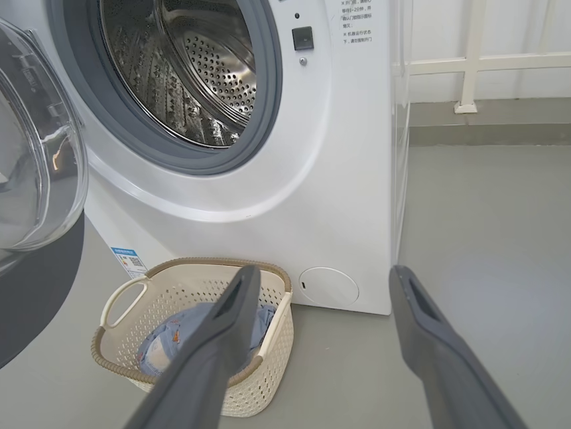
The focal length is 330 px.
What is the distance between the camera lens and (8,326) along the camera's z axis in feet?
1.183

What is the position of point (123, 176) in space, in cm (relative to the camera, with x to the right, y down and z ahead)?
(-26.7, -6.1, 56.7)

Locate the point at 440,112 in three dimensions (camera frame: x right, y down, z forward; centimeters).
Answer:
(52.1, -34.3, 107.2)

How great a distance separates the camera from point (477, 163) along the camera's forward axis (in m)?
0.931

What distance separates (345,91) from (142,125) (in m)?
0.344

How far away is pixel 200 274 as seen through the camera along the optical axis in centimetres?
61.3

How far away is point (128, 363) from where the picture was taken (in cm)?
52.5

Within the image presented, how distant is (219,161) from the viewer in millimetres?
489

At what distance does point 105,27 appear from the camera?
487 mm

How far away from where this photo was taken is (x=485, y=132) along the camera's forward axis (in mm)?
976

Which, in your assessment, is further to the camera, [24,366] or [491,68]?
[491,68]

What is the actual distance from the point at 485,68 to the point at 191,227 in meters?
0.977

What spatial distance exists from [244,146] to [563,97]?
1171 millimetres

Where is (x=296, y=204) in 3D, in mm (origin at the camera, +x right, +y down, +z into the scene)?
(17, -14, 463)

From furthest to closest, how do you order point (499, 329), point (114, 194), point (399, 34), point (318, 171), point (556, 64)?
1. point (556, 64)
2. point (114, 194)
3. point (499, 329)
4. point (318, 171)
5. point (399, 34)

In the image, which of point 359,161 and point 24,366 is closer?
point 359,161

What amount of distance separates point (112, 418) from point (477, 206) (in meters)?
0.857

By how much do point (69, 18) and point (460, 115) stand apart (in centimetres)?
104.2

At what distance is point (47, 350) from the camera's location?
0.677 m

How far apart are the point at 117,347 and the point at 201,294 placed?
16.1cm

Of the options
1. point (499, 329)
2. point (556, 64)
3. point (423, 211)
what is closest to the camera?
point (499, 329)

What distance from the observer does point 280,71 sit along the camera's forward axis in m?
0.380

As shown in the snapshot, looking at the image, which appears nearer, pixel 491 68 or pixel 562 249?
pixel 562 249
